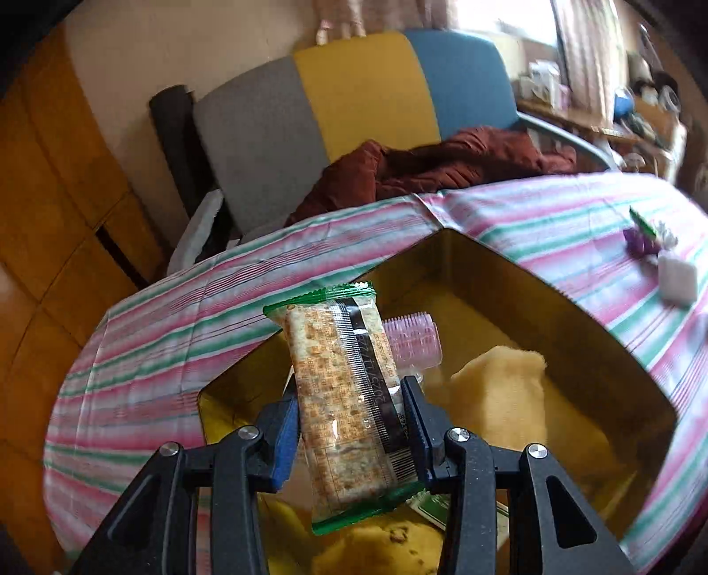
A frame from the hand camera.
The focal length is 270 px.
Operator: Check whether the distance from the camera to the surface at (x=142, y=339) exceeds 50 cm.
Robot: no
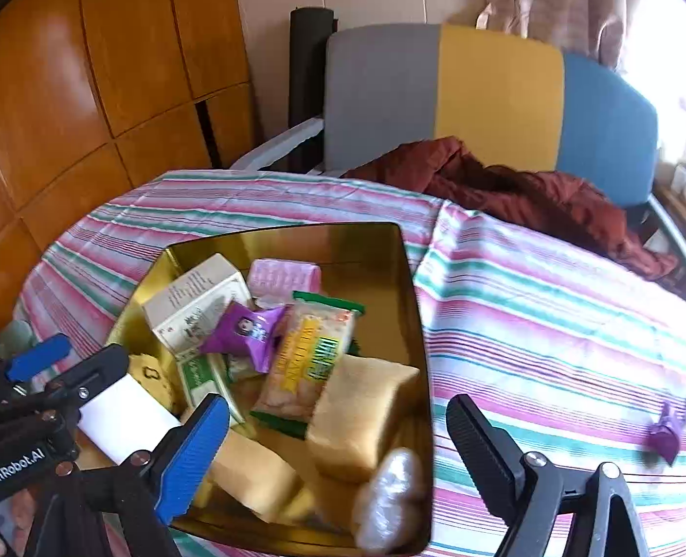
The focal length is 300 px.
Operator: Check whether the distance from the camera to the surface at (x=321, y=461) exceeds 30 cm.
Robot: no
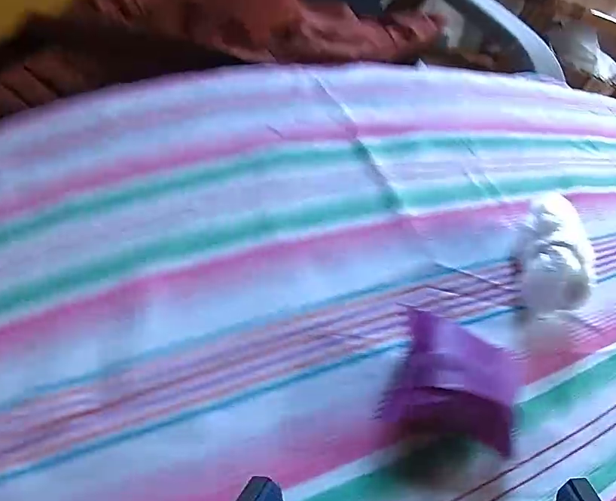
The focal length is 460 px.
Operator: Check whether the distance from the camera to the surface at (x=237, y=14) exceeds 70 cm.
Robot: no
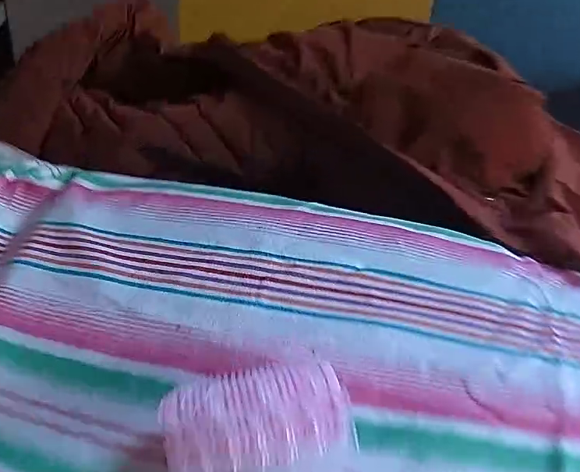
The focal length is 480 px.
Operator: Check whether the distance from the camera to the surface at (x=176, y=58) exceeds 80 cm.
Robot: no
